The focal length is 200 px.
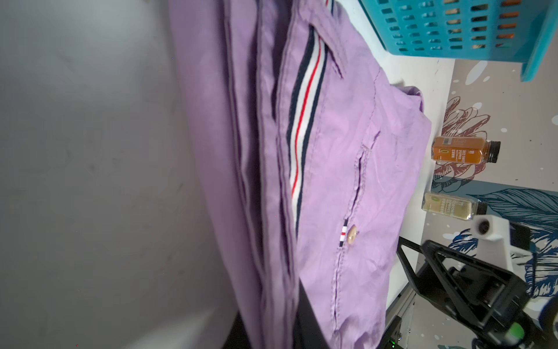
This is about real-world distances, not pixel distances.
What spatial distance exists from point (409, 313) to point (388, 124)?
0.640 m

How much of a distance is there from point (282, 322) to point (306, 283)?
0.069 metres

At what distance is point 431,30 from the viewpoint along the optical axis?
0.532 feet

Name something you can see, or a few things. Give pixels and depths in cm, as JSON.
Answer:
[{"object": "pale button", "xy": [351, 235], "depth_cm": 17.1}]

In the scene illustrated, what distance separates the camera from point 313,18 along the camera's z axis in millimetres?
92

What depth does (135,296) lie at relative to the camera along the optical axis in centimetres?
7.9

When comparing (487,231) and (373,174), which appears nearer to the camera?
(373,174)

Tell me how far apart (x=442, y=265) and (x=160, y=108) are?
31.8 centimetres

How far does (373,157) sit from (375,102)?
0.047m

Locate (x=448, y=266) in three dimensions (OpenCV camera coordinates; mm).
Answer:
(216, 112, 244)

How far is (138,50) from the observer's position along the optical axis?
65mm

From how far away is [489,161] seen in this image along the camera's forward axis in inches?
15.83

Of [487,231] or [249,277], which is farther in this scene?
[487,231]

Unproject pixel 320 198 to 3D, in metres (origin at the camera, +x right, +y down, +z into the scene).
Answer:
(0.028, 0.016, 0.124)

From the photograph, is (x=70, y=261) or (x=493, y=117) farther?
(x=493, y=117)

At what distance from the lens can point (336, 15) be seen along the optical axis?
0.123 m

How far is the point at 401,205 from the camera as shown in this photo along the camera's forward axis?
291 millimetres

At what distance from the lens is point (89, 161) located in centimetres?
6.2
